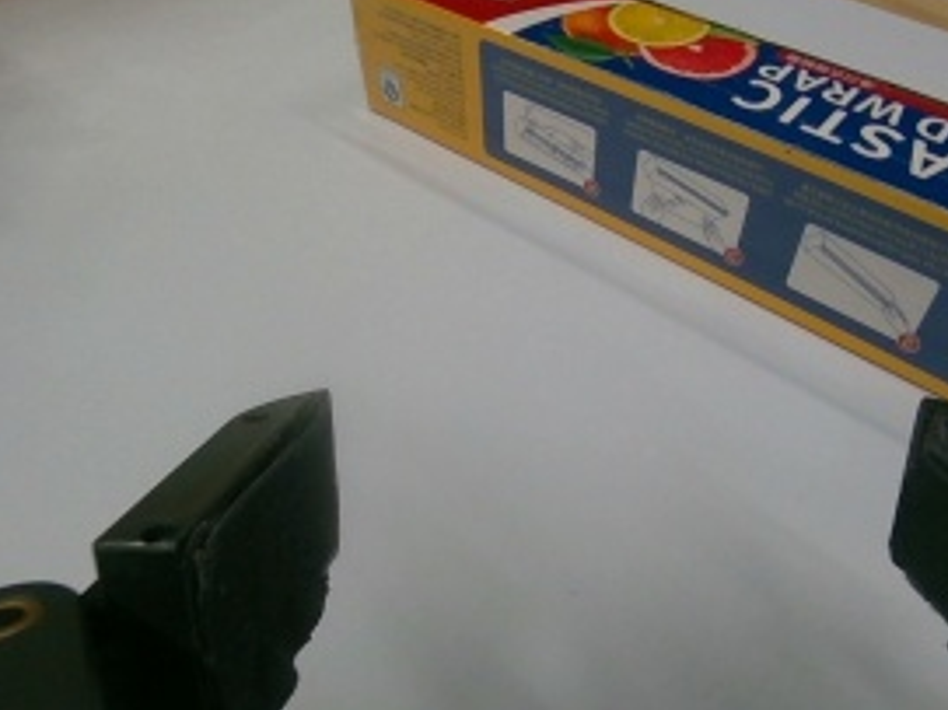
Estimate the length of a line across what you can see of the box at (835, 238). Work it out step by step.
Physical span ≈ 6.6 cm
Edge pixels: (795, 319), (910, 91)
Apparent span = √((910 − 795)² + (319 − 91)²) = 255 px
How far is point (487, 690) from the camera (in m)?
0.155
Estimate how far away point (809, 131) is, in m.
0.193
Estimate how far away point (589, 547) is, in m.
0.176
